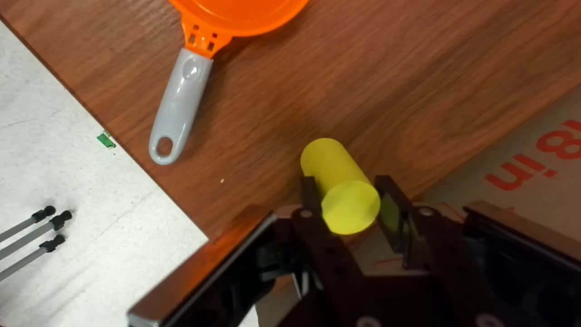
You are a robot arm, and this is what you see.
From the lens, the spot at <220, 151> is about 8.5 in away.
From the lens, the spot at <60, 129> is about 39.5 in away.
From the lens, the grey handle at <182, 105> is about 7.4 in away.
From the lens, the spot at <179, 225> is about 44.2 in away.
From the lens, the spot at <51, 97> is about 38.6 in away.
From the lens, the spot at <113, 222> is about 43.1 in away.
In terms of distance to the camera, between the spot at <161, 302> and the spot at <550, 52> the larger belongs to the spot at <550, 52>.
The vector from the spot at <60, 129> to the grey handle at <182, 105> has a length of 40.7 in.
